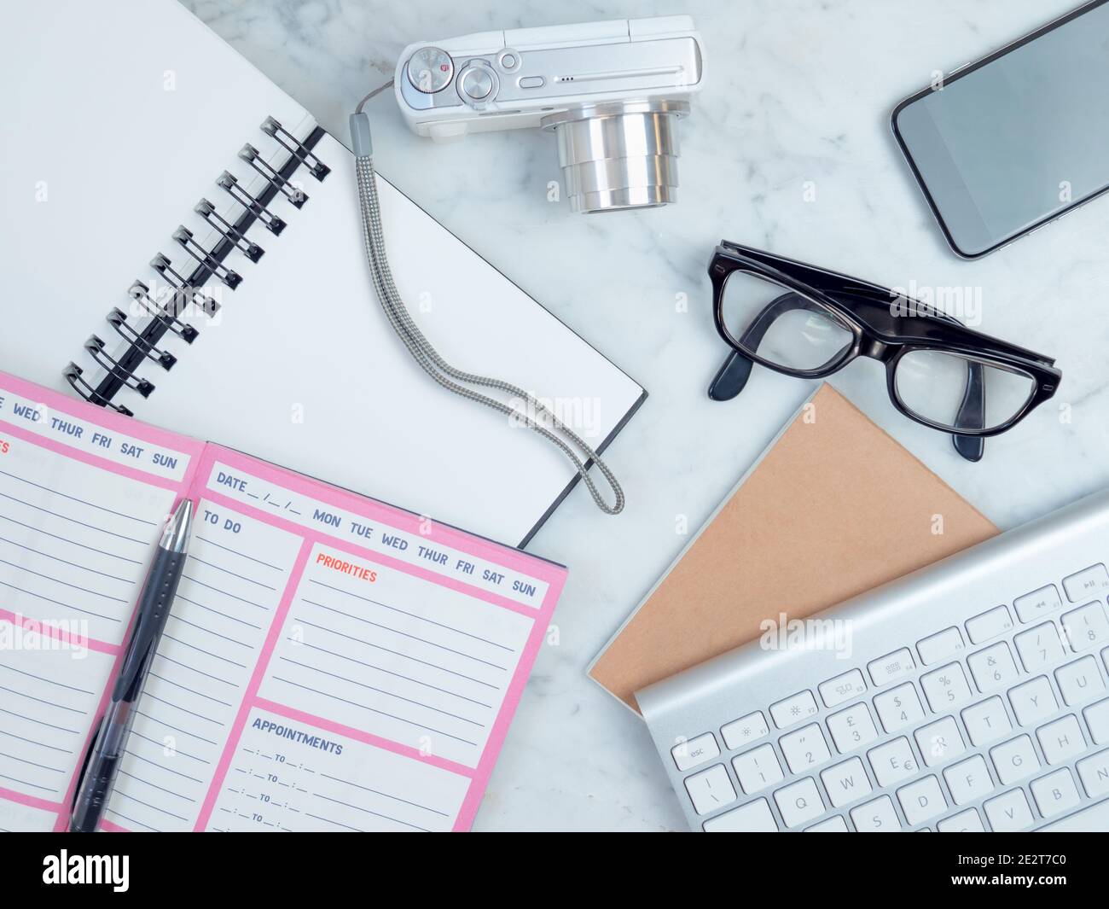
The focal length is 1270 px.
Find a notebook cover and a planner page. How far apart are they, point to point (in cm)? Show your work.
Notebook cover: at (792, 545), depth ≈ 47.4 cm
Planner page: at (328, 665), depth ≈ 45.8 cm
Difference across the image ≈ 17.6 cm
Depth difference = 47.4 - 45.8 = 1.6 cm
Total distance = √(difference across the image² + depth difference²) = √(17.6² + 1.6²) = 17.7 cm
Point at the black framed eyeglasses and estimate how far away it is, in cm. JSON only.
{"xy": [879, 331], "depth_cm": 46.3}
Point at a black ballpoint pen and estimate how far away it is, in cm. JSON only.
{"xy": [133, 673], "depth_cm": 44.7}
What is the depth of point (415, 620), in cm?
45.9
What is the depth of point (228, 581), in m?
0.455
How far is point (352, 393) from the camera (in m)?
0.462
